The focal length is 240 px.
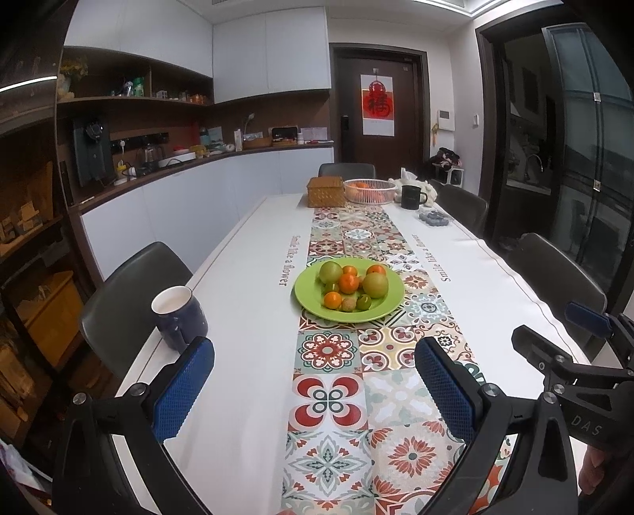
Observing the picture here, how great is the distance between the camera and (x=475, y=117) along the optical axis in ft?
4.844

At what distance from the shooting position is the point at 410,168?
235.3cm

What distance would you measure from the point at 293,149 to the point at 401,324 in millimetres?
1904

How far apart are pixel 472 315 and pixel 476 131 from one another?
79.92 inches

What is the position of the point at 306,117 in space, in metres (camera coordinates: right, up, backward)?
(-0.074, 1.434, -1.988)

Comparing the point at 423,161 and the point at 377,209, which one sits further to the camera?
the point at 423,161

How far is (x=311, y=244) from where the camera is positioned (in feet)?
2.362

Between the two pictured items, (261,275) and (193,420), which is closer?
(193,420)

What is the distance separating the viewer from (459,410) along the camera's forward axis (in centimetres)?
6.3

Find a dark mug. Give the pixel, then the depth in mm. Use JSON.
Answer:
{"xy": [179, 317], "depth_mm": 340}

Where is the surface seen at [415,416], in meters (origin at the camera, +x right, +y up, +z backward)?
(0.132, -0.192, -0.256)

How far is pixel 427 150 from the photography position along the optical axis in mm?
2067

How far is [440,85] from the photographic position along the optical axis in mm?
1686

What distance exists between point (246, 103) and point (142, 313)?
2.261 metres

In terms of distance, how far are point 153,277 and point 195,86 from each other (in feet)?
7.089

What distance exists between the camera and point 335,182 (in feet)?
3.538

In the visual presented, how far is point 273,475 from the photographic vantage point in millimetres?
201
